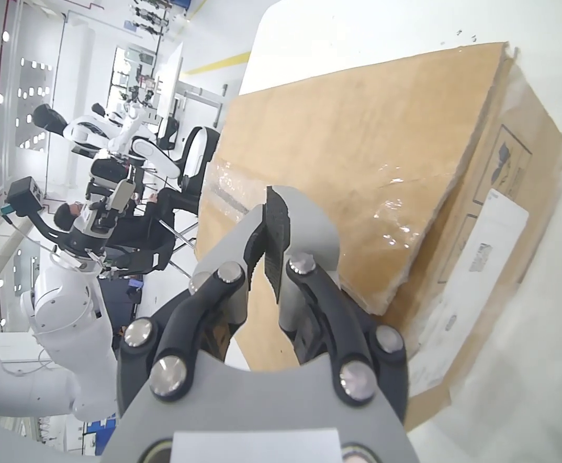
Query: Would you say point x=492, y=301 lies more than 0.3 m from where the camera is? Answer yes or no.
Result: No
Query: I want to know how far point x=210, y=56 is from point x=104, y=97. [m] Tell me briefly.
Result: ~4.20 m
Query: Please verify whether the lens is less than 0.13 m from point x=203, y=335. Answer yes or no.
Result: Yes
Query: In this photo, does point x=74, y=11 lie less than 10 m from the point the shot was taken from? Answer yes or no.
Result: Yes
